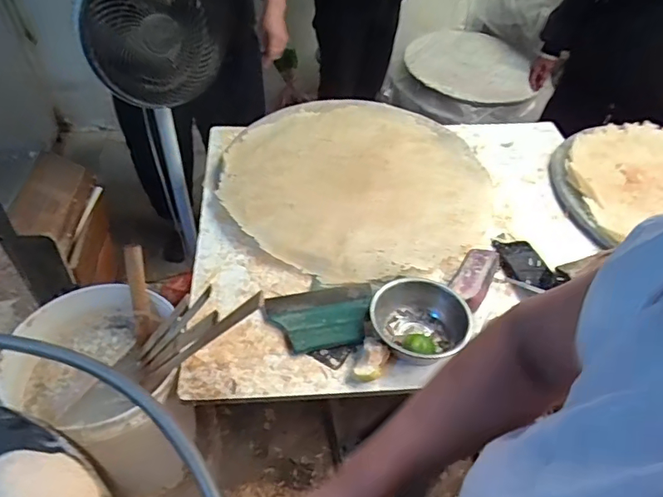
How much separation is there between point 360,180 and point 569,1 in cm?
86.9

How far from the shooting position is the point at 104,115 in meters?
2.33

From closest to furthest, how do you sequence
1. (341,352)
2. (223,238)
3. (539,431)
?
(539,431)
(341,352)
(223,238)

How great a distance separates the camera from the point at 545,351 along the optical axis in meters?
0.41

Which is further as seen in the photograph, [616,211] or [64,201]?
[64,201]

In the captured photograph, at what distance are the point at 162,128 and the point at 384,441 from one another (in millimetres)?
1074

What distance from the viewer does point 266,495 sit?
1.09 metres

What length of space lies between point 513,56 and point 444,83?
66.1 cm

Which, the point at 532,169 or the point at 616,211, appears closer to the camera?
the point at 616,211

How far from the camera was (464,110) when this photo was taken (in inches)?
76.50

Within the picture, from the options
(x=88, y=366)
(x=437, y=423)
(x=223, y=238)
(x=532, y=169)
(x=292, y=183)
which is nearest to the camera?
(x=437, y=423)

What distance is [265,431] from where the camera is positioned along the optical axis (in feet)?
4.65

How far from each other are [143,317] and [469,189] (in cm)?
74.0

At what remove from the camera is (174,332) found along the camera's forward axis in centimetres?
85.5

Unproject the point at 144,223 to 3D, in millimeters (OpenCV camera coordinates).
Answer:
(-701, -95, 1867)

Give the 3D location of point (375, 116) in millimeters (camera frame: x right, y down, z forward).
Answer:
(116, -343, 1297)

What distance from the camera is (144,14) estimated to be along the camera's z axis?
96.9 centimetres

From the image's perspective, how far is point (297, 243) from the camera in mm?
991

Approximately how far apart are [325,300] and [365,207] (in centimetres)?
27.7

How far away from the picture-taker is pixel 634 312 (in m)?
0.26

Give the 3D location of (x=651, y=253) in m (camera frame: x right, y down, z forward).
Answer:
(0.168, 0.002, 0.262)

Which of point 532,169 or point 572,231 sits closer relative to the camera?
point 572,231

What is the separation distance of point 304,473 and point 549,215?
0.91 meters
